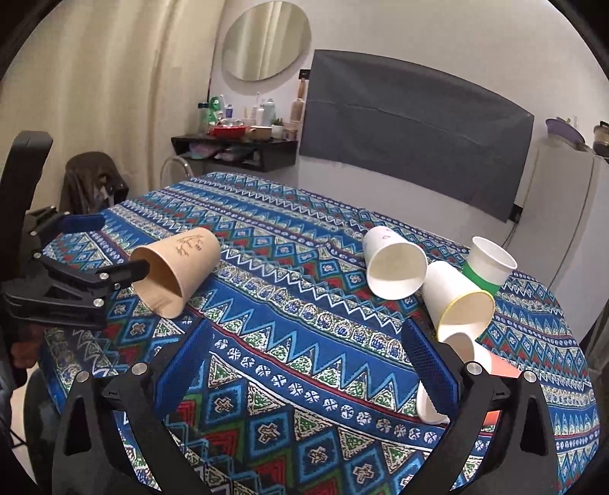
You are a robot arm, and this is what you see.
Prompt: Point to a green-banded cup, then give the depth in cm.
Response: column 488, row 264, 21.3 centimetres

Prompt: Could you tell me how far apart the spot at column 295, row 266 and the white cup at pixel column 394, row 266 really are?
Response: A string stretched from the spot at column 295, row 266 to the white cup at pixel column 394, row 266 would measure 11.9 centimetres.

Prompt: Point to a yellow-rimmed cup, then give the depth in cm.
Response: column 456, row 300, 17.7 centimetres

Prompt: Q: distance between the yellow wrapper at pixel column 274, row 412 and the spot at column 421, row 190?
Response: I don't see any yellow wrapper in this image.

